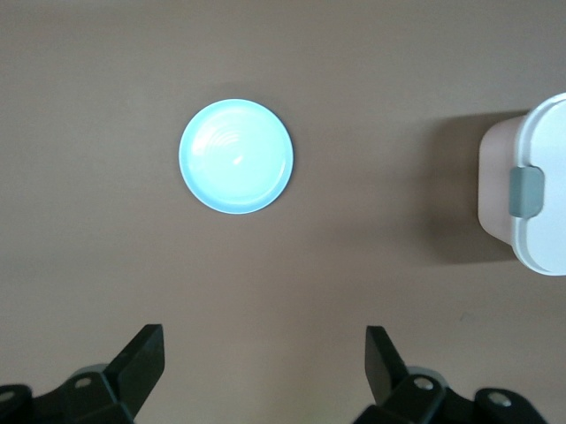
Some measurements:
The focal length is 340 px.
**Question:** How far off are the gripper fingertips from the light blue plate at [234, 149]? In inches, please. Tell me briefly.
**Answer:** From the fingertips, the distance to the light blue plate at [234, 149] comes to 17.5 inches.

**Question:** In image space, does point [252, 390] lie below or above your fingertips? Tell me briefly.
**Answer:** Point [252, 390] appears below the fingertips in the 2D image.

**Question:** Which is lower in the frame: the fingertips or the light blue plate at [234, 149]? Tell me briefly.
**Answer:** In the frame, the fingertips appear lower than the light blue plate at [234, 149].

